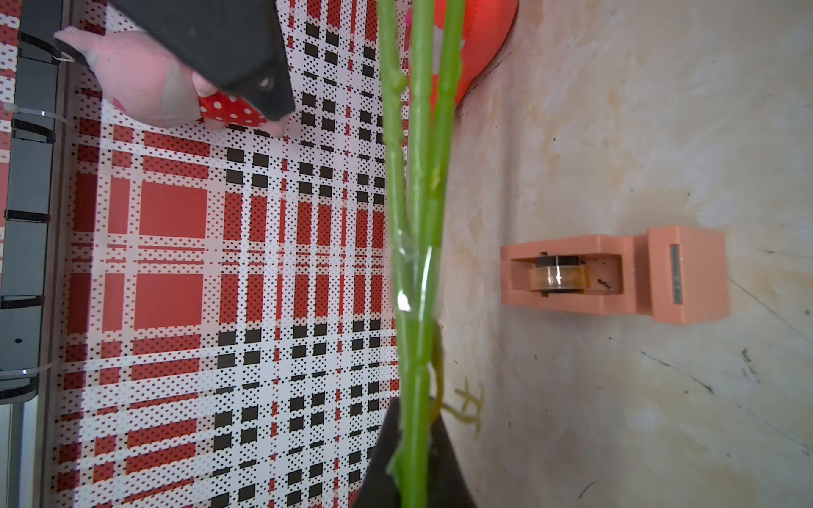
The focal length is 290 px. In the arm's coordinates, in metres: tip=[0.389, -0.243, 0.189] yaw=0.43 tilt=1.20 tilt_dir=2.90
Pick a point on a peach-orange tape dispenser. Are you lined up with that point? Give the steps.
Peach-orange tape dispenser: pixel (659, 274)
Going straight down, the gripper lands at: (675, 358)
Gap right in the picture ≈ 0.021 m, ignoring height (the point only appears left of the landing spot because of the viewpoint)
Gap up in the picture ≈ 0.045 m
Picture right, in the arm's axes = (cos(yaw), sin(yaw)) = (cos(0.43), sin(0.43)) = (0.909, 0.417)
Picture up, in the arm's axes = (-sin(yaw), cos(yaw)) = (-0.417, 0.909)
Move = gap right × picture right + gap up × picture up = 0.021 × (0.909, 0.417) + 0.045 × (-0.417, 0.909) = (0.000, 0.050) m
Goal = tip + move = (0.389, -0.243) + (0.000, 0.050) = (0.389, -0.193) m
Distance to move = √(0.000² + 0.050²) = 0.050 m
Lined up (within 0.02 m)? 0.050 ≥ 0.02, so no
